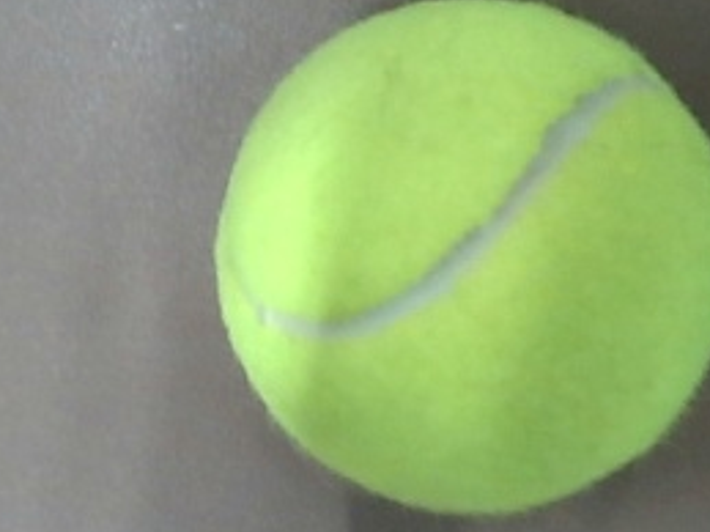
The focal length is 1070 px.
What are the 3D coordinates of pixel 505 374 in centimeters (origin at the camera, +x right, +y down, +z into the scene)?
(1.8, 1.3, 12.9)

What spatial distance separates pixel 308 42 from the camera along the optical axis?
15.7 centimetres

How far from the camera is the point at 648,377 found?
0.132 m

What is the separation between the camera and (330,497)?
0.183m

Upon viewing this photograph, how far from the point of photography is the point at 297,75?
0.459 ft

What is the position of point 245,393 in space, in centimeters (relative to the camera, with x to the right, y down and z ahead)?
(-1.8, 2.1, 17.8)

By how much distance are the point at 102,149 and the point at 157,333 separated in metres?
0.031

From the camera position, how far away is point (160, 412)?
180mm

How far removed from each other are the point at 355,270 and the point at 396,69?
25 mm

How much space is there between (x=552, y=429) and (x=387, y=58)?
5.0 centimetres

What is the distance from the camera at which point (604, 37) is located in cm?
13.3

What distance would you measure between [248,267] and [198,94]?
0.037m

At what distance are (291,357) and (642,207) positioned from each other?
0.047 m

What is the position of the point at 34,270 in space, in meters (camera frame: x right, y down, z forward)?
(-0.052, 0.001, 0.173)

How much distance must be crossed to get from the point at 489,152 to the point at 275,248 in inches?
1.14

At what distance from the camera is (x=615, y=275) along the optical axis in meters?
0.126

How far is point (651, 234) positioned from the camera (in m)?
0.126

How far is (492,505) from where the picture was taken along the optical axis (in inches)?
5.62
